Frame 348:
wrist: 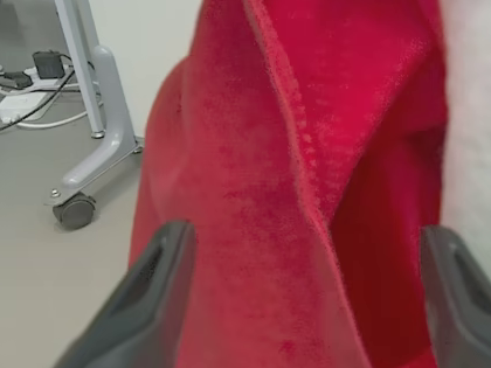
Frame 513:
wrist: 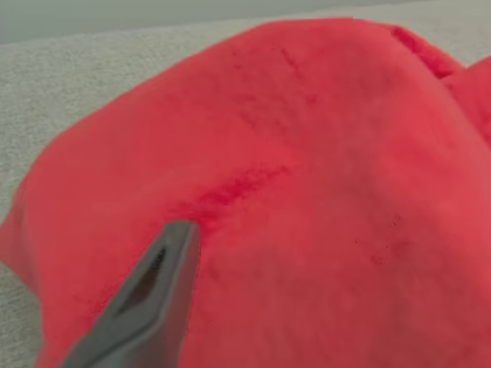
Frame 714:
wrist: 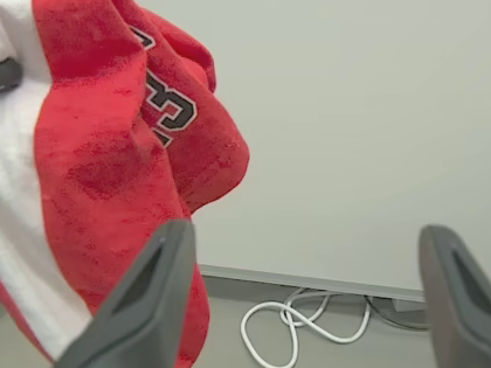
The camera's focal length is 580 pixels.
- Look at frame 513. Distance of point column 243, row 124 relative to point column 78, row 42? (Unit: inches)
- 9.0 inches.
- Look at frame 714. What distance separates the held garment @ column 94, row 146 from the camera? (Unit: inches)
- 7.5 inches.
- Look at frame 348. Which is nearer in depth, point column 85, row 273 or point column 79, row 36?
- Point column 85, row 273.
